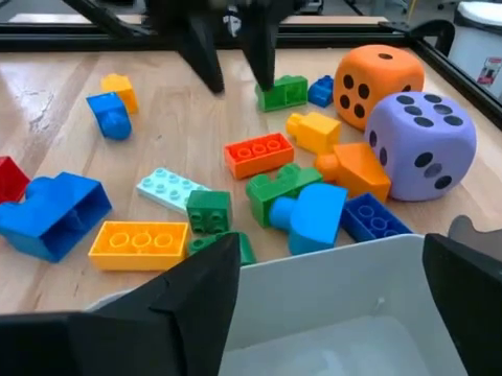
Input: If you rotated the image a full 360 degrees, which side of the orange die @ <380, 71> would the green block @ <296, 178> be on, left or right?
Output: Left
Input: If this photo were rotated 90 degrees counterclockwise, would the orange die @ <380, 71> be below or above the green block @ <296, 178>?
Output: Above
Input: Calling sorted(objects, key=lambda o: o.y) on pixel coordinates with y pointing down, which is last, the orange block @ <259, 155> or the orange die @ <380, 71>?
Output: The orange block
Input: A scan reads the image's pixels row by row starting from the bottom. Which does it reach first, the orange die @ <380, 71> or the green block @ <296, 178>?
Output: The green block
